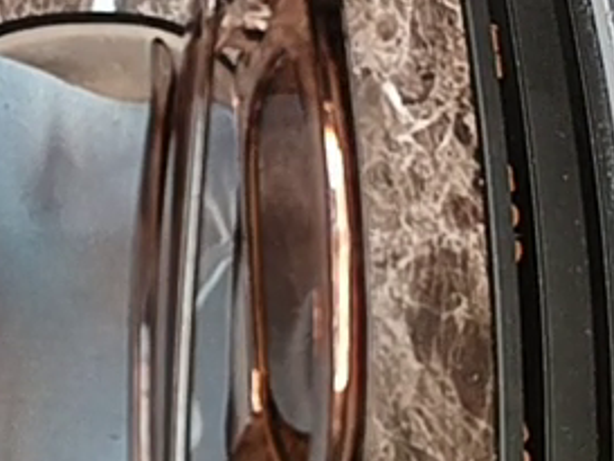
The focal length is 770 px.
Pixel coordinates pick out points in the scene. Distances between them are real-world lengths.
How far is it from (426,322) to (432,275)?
0.011 m

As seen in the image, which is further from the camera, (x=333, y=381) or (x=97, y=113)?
(x=97, y=113)

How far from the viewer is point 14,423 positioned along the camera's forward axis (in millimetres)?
112

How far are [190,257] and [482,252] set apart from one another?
0.122 m

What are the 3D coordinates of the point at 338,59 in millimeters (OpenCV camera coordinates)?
(3, -17, 76)

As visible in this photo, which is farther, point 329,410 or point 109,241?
point 109,241

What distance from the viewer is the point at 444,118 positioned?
0.193 m

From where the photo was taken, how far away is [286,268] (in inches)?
3.24

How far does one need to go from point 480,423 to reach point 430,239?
4.7cm

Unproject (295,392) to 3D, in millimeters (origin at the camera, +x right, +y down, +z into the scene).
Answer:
(-1, 17, 81)

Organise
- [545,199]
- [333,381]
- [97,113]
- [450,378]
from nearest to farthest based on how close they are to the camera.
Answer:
[333,381], [97,113], [450,378], [545,199]

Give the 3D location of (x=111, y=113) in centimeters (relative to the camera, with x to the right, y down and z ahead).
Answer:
(-3.2, -1.9, 12.4)

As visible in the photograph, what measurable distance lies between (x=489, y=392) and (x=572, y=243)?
2.04 inches

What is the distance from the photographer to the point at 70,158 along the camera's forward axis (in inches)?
4.73

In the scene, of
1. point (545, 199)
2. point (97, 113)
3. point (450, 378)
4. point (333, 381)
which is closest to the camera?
point (333, 381)

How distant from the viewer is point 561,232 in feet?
0.680

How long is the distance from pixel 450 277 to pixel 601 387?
0.065m

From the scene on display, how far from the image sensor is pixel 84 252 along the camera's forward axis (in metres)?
0.121

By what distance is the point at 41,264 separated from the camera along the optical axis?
4.60 inches

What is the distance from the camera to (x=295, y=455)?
8.1cm

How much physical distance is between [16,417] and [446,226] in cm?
11.3

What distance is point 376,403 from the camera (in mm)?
169

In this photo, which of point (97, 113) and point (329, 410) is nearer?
point (329, 410)
